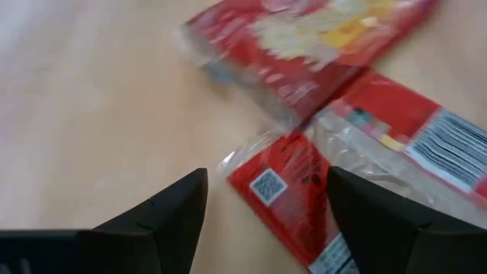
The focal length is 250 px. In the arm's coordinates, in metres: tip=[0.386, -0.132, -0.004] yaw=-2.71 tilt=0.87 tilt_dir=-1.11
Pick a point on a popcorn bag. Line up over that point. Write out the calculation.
Popcorn bag: at (288, 48)
Spot straight below the gripper: (268, 184)
Error right in the image ≈ 0.013 m
Error up in the image ≈ 0.072 m
Image right, in the arm's axes = (cos(yaw), sin(yaw)) = (cos(-2.71), sin(-2.71)) = (-0.908, -0.418)
Image up, in the arm's axes = (-sin(yaw), cos(yaw)) = (0.418, -0.908)
Move = error right × image right + error up × image up = 0.013 × (-0.908, -0.418) + 0.072 × (0.418, -0.908) = (0.018, -0.071) m
Goal = tip + move = (0.386, -0.132) + (0.018, -0.071) = (0.404, -0.203) m
Distance to move = √(0.018² + (-0.071)²) = 0.073 m
Lined up before the move (within 0.02 m)? 0.073 ≥ 0.02, so no
